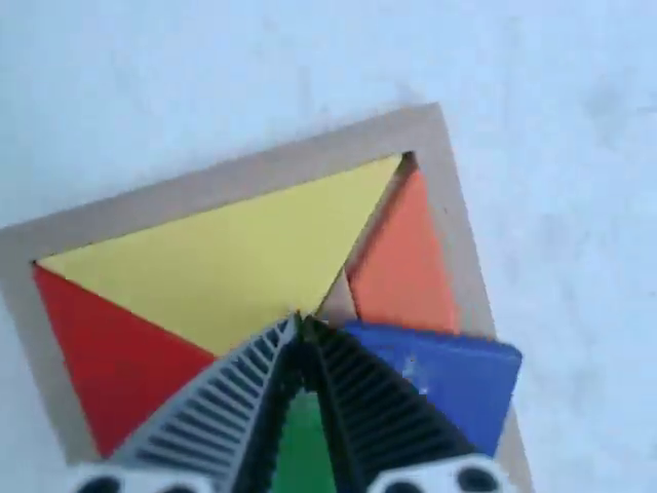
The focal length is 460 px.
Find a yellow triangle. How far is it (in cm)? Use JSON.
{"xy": [220, 272], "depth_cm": 11.8}
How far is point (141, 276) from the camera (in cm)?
11.8
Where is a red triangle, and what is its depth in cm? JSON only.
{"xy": [126, 365], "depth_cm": 12.0}
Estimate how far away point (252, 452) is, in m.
0.083
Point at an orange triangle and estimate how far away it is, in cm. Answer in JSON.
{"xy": [400, 281], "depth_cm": 12.1}
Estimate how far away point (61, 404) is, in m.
0.122
